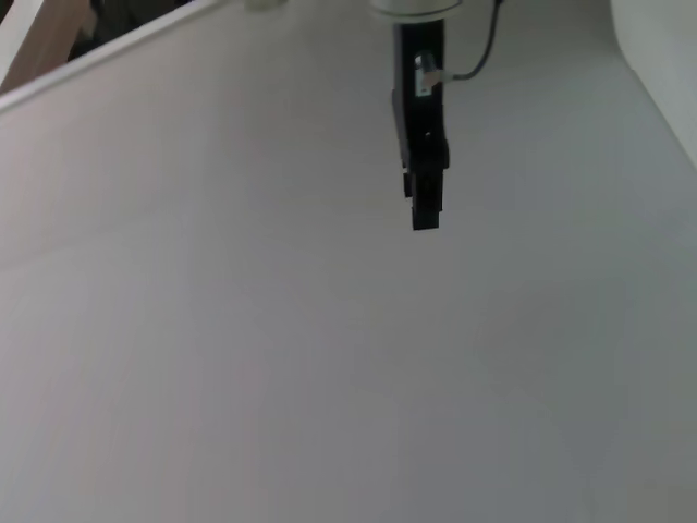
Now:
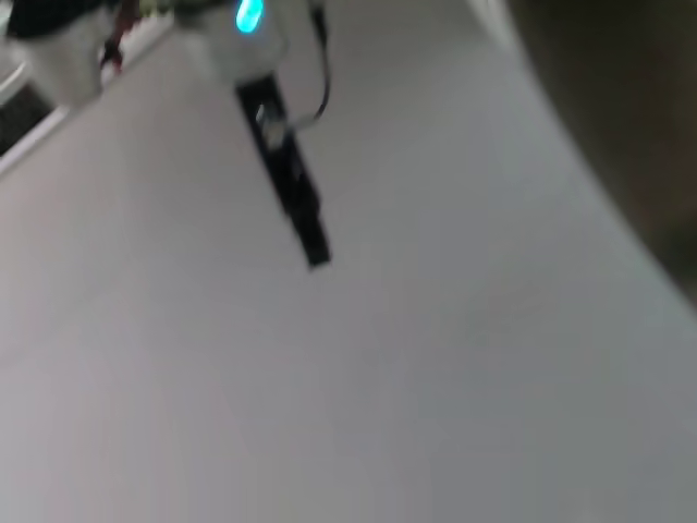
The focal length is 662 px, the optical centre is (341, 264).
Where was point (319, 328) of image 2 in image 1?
[386, 273]
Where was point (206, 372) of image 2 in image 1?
[266, 283]
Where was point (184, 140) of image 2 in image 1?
[304, 60]
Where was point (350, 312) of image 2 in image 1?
[420, 266]
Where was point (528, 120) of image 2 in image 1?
[655, 129]
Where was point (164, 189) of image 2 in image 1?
[272, 102]
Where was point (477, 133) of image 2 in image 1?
[598, 128]
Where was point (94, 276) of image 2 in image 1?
[184, 166]
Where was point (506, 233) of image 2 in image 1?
[599, 233]
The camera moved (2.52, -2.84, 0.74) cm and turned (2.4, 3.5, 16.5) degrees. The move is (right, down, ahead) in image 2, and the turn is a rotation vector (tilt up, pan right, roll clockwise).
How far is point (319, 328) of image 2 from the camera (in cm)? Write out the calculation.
Match in image 1: (386, 273)
Lens distortion: small
Corrected for the turn = (386, 273) rotated by (-2.4, -3.5, -16.5) degrees = (351, 293)
Disparity in y = 293 - 328 = -35 px
Pixels from centre = 293 - 264 = 29 px
Depth = (focal length * move down - pixels from centre * move ahead) / disparity = (662 * (-2.84) - 29 * 0.74) / (-35) = (-1880.08 - 21.46) / (-35) = -1901.54 / (-35) = 54.3 cm
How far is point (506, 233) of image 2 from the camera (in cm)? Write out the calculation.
Match in image 1: (599, 233)
Lens distortion: small
Corrected for the turn = (599, 233) rotated by (-2.4, -3.5, -16.5) degrees = (538, 196)
Disparity in y = 196 - 233 = -37 px
Pixels from centre = 196 - 264 = -68 px
Depth = (focal length * move down - pixels from centre * move ahead) / disparity = (662 * (-2.84) - (-68) * 0.74) / (-37) = (-1880.08 - (-50.32)) / (-37) = -1829.76 / (-37) = 49.5 cm
